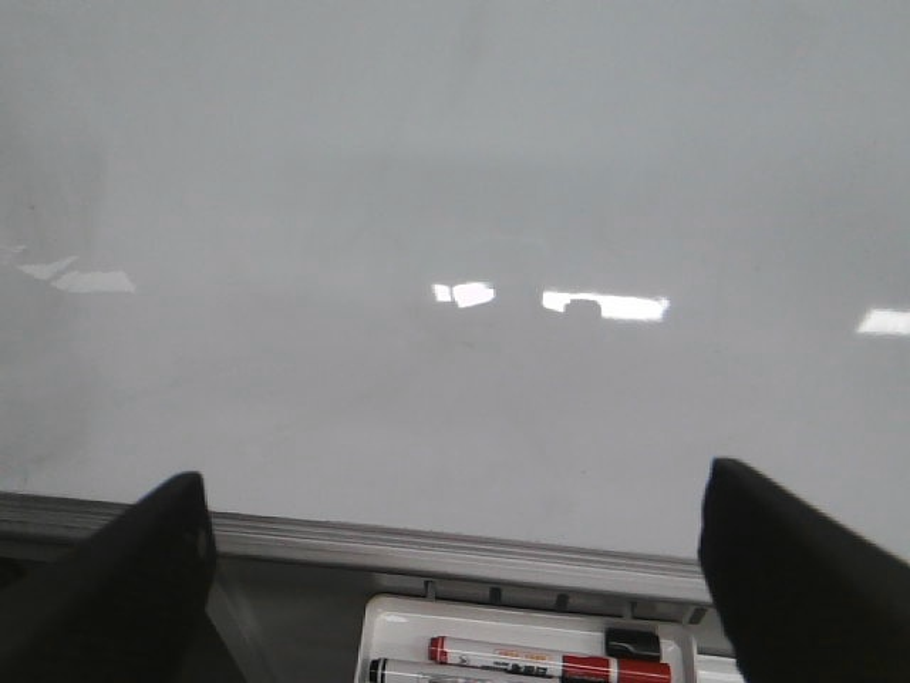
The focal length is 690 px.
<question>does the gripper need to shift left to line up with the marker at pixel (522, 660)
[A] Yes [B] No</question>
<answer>[B]</answer>
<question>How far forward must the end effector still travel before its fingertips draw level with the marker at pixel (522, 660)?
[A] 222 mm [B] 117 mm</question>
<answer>[A]</answer>
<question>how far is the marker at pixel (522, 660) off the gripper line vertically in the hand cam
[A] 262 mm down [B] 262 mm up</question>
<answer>[A]</answer>
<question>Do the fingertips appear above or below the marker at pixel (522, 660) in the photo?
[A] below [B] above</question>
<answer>[B]</answer>
